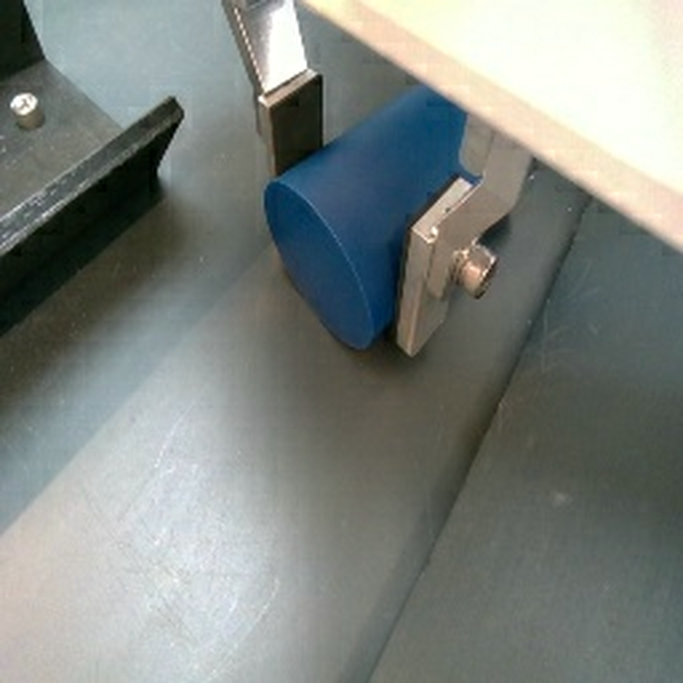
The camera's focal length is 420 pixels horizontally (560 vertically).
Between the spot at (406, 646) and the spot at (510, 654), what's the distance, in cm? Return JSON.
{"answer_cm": 2.3}
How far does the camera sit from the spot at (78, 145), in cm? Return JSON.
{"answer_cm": 16.4}
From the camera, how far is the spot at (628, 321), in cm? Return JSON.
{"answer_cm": 12.0}
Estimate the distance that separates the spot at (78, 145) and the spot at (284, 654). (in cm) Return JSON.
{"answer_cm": 15.9}
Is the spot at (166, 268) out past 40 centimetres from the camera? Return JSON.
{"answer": false}
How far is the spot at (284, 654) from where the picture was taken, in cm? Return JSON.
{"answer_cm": 10.5}
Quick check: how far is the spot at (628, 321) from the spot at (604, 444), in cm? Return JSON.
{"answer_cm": 3.7}
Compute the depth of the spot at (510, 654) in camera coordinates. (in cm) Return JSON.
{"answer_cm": 8.3}
